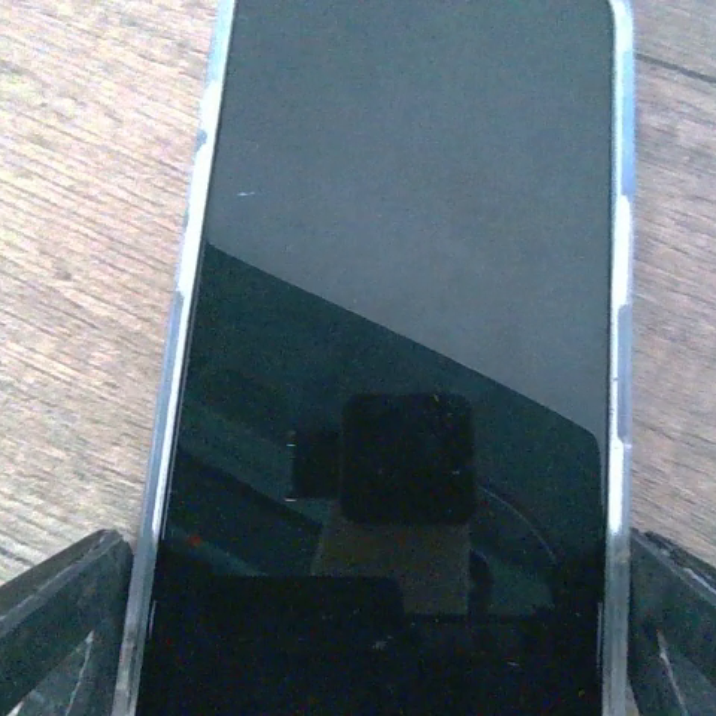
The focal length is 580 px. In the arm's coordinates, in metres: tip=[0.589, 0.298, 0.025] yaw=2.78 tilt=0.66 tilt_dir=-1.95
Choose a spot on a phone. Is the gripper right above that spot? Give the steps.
Phone: at (385, 521)
Going straight down, the gripper lands at: (376, 568)
Gap right in the picture ~ 0.001 m
Gap up in the picture ~ 0.008 m
Picture right, in the arm's axes = (cos(yaw), sin(yaw)) = (cos(2.78), sin(2.78)) = (-0.935, 0.354)
Picture up, in the arm's axes = (-sin(yaw), cos(yaw)) = (-0.354, -0.935)
Move = gap right * picture right + gap up * picture up = 0.001 * (-0.935, 0.354) + 0.008 * (-0.354, -0.935) = (-0.004, -0.007) m
Target = tip + move = (0.589, 0.298) + (-0.004, -0.007) = (0.585, 0.291) m
Length of the move = sqrt((-0.004)**2 + (-0.007)**2) = 0.008 m
Lined up (within 0.02 m)? 0.008 < 0.02, so yes
